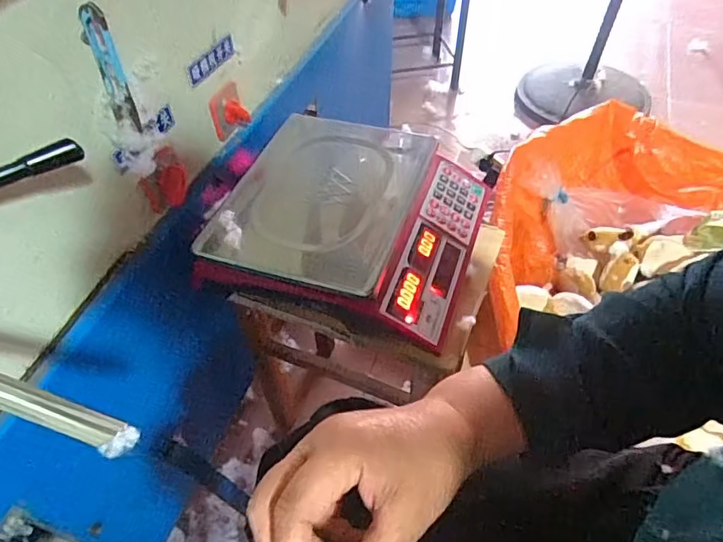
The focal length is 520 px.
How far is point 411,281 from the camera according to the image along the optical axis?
0.615 metres

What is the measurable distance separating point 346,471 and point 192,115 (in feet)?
1.687

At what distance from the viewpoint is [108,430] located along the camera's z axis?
249mm

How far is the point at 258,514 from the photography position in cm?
24.9

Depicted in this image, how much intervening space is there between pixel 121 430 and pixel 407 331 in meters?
0.368

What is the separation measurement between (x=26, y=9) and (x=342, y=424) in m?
0.409

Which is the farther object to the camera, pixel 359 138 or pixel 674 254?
pixel 674 254

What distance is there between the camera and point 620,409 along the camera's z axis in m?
0.306

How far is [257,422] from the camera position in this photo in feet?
3.414

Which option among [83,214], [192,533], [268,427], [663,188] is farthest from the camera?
[663,188]

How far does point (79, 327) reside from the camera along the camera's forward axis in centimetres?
53.8

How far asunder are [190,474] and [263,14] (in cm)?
67.4

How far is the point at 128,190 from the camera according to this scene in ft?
1.822

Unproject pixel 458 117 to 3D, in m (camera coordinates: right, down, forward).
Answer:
(0.325, -0.511, 1.731)

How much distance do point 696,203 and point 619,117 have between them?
287 mm

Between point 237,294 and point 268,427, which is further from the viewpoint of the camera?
point 268,427

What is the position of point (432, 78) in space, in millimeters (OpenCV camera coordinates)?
(241, -651, 1750)

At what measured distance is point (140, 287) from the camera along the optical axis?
60.7cm

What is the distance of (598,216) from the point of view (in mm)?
1246

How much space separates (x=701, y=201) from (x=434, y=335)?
1.065 m

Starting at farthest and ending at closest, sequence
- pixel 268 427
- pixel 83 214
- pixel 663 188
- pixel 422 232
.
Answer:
pixel 663 188 > pixel 268 427 > pixel 422 232 > pixel 83 214

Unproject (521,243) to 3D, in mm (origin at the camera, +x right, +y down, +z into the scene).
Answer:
(351, -61, 1139)

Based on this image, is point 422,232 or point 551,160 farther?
point 551,160
